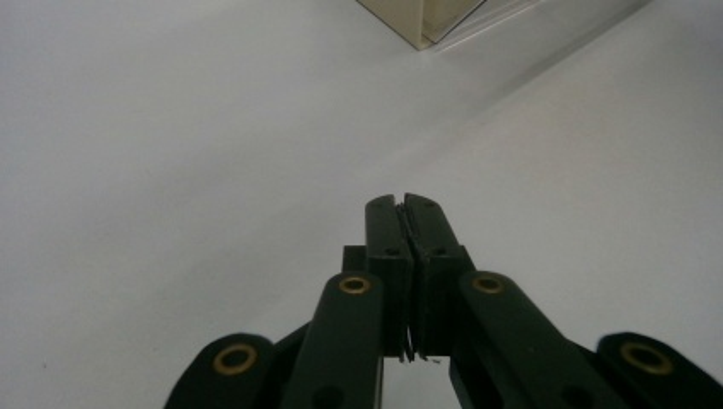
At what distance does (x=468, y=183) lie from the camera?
0.201 meters

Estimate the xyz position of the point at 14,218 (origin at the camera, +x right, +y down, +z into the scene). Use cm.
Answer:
(-15.4, 0.6, 16.3)

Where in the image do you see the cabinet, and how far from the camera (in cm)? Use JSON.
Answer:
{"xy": [422, 19], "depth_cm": 23.7}

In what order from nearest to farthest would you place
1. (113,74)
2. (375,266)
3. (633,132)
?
(375,266) → (113,74) → (633,132)

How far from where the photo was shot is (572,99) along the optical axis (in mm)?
247

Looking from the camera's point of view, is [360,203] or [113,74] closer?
[360,203]

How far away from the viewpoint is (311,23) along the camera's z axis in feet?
0.841

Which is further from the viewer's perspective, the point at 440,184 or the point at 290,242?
the point at 440,184

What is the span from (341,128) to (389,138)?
2.8 centimetres

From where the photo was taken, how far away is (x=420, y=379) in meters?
0.148

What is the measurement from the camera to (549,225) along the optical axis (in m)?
0.193

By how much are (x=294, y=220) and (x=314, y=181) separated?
2.5 centimetres

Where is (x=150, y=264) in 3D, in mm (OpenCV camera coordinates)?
(-91, 26, 160)

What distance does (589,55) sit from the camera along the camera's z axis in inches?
10.85

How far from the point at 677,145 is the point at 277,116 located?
0.252 meters

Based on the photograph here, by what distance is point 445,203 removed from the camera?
19.2 centimetres

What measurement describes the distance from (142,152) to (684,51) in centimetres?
39.3

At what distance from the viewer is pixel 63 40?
0.729 feet
